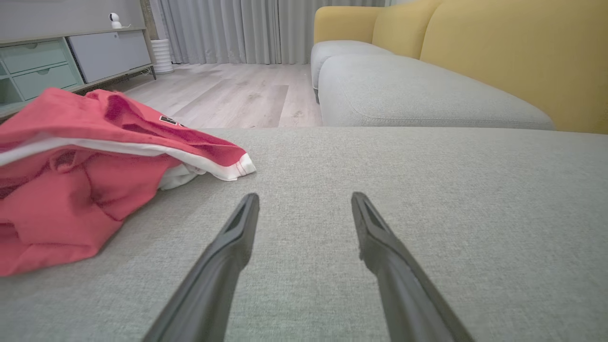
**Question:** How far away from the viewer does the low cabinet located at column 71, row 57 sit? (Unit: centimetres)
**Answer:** 150.7

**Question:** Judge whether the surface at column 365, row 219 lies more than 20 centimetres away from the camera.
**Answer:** No

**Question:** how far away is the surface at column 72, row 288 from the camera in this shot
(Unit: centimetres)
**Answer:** 15.3

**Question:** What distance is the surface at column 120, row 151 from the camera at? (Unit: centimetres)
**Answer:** 17.9

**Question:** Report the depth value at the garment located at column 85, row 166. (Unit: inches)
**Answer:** 7.1

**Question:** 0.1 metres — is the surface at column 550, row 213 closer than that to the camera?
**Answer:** No

